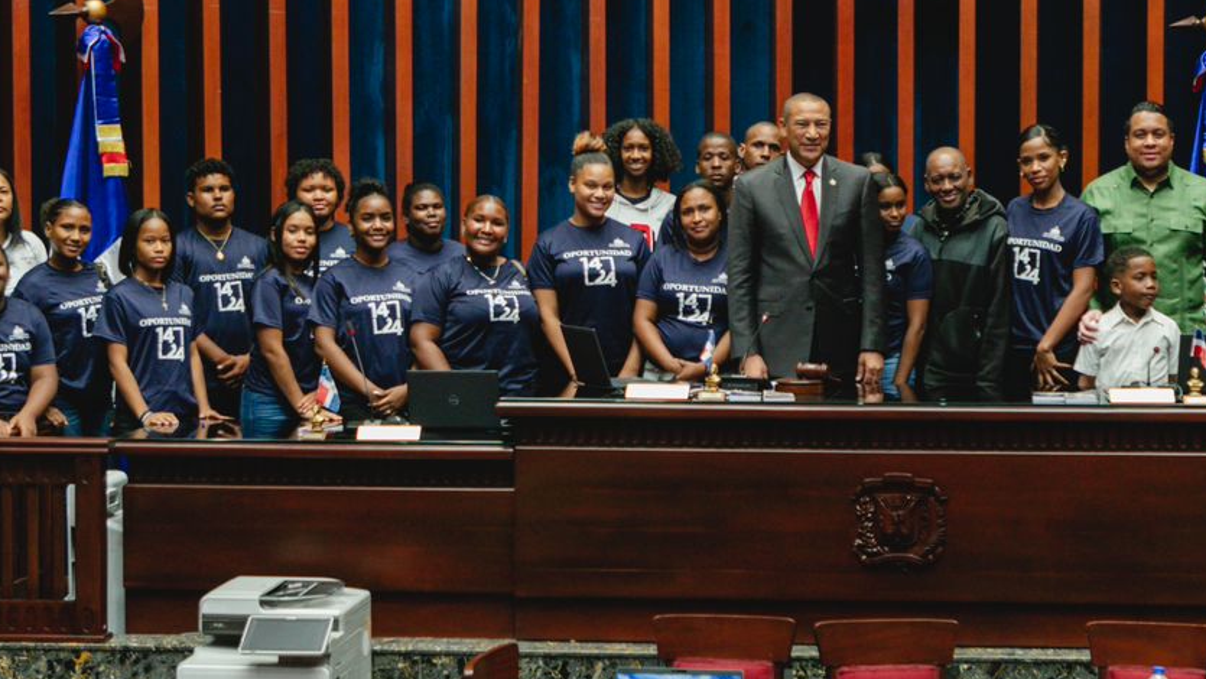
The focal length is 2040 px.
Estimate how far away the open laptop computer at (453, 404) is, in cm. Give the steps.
Edges: (406, 404), (498, 404)
True span ≈ 26.9 cm
Span in pixels = 498 - 406 = 92 px
Depth = focal length · true span / span in pixels = 2040 · 26.9 / 92 = 596.5 cm
